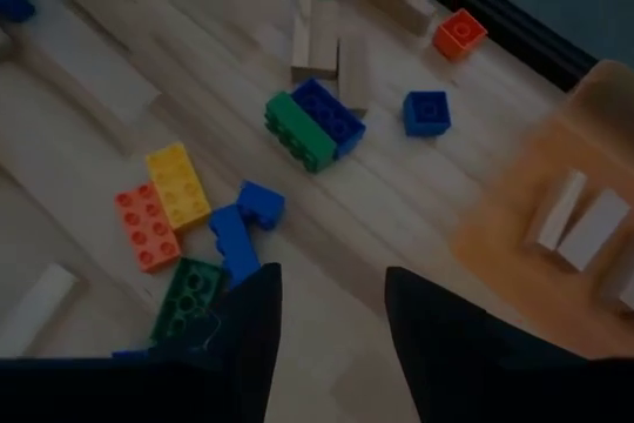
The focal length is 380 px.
the yellow brick at 177,186 width (centimetres) = 3
the yellow brick at 177,186 distance to camera (centimetres) = 29
line length the orange brick at 143,226 to the green brick at 301,129 (centimetres) = 14
depth reading for the orange brick at 143,226 (centimetres) = 28
